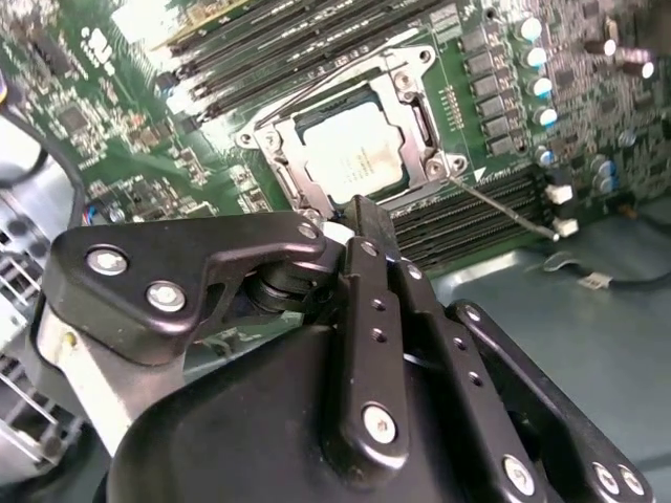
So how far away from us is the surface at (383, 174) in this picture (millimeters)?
210
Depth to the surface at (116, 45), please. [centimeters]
18.9
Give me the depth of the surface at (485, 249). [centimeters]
23.9
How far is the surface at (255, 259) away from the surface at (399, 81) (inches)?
5.2
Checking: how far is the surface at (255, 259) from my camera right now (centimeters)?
9.6
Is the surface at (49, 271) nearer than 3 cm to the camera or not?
no
